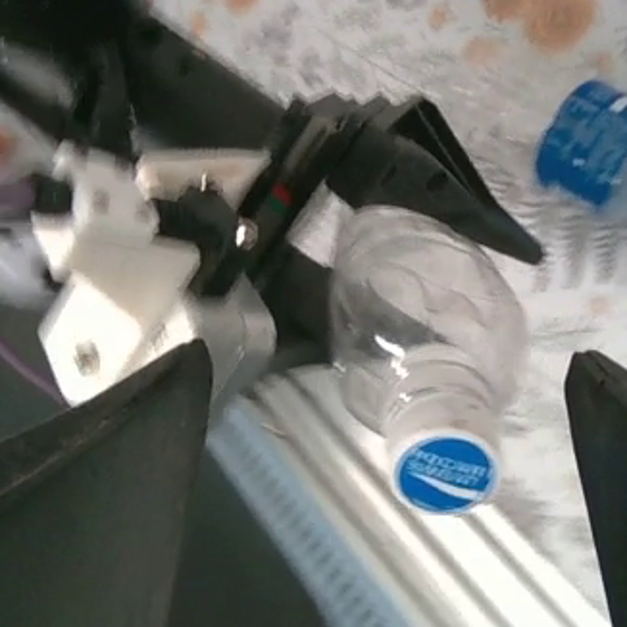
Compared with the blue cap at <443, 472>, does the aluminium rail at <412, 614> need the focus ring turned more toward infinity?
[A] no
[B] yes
[B]
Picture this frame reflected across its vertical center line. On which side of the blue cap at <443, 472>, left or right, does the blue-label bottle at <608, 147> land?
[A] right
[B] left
[B]
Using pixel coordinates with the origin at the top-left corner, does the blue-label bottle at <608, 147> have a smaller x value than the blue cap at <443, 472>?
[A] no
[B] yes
[A]
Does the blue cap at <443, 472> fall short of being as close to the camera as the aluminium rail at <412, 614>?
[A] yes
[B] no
[B]
